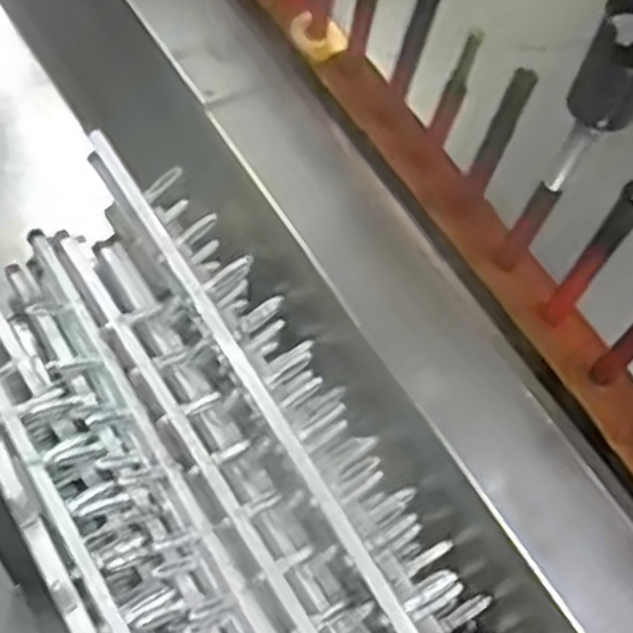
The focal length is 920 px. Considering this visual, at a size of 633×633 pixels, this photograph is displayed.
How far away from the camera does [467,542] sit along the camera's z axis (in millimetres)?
688

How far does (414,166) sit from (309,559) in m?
0.308

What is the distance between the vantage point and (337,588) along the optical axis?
26.42 inches

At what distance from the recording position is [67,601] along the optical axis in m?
0.492

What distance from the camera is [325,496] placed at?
0.643m

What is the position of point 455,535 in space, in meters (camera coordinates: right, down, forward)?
(0.102, 0.164, 0.688)

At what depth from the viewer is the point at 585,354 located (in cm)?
65.0

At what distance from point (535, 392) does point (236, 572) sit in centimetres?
25.2

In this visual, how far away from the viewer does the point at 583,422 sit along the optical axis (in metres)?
0.658

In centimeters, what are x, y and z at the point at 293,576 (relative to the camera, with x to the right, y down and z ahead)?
(-1.7, 18.6, 64.6)

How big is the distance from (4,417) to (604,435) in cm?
44.0

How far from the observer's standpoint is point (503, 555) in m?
0.683

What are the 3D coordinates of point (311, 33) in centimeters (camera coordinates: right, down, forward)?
(-0.6, -23.2, 77.7)

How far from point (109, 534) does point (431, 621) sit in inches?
9.64

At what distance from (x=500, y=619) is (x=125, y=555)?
0.280 metres

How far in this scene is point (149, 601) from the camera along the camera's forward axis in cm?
65.1

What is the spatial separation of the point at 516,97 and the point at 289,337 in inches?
10.59

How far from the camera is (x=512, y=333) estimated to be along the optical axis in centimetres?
67.9
